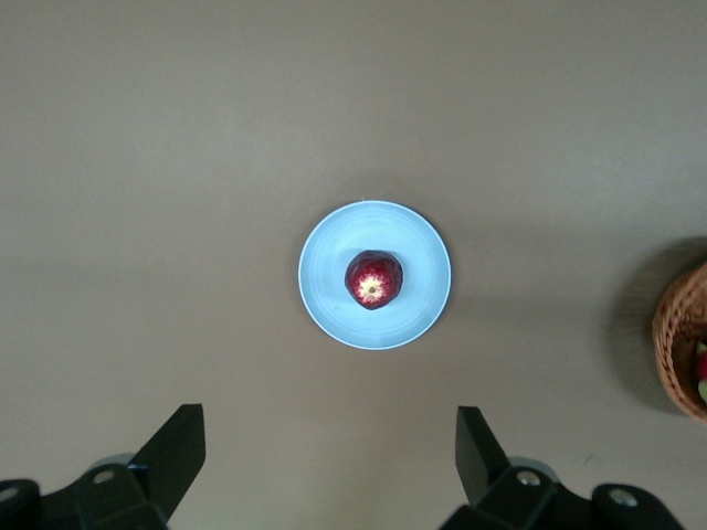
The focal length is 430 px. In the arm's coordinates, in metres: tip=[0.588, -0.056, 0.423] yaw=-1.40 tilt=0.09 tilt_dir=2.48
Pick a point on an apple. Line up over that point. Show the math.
Apple: at (373, 273)
Spot straight below the gripper: (367, 280)
Error right in the image ≈ 0.007 m
Error up in the image ≈ 0.008 m
Image right, in the arm's axes = (cos(yaw), sin(yaw)) = (cos(-1.40), sin(-1.40)) = (0.170, -0.985)
Image up, in the arm's axes = (-sin(yaw), cos(yaw)) = (0.985, 0.170)
Move = error right × image right + error up × image up = 0.007 × (0.170, -0.985) + 0.008 × (0.985, 0.170) = (0.009, -0.006) m
Goal = tip + move = (0.588, -0.056) + (0.009, -0.006) = (0.597, -0.062) m
Distance to move = √(0.009² + (-0.006)²) = 0.011 m
Already lined up (within 0.02 m)? 0.011 < 0.02, so yes
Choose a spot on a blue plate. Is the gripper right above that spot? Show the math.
Blue plate: at (367, 225)
Spot straight below the gripper: (367, 280)
Error right in the image ≈ -0.002 m
Error up in the image ≈ 0.060 m
Image right, in the arm's axes = (cos(yaw), sin(yaw)) = (cos(-1.40), sin(-1.40)) = (0.170, -0.985)
Image up, in the arm's axes = (-sin(yaw), cos(yaw)) = (0.985, 0.170)
Move = error right × image right + error up × image up = -0.002 × (0.170, -0.985) + 0.060 × (0.985, 0.170) = (0.059, 0.012) m
Goal = tip + move = (0.588, -0.056) + (0.059, 0.012) = (0.647, -0.044) m
Distance to move = √(0.059² + 0.012²) = 0.060 m
Lined up (within 0.02 m)? 0.060 ≥ 0.02, so no
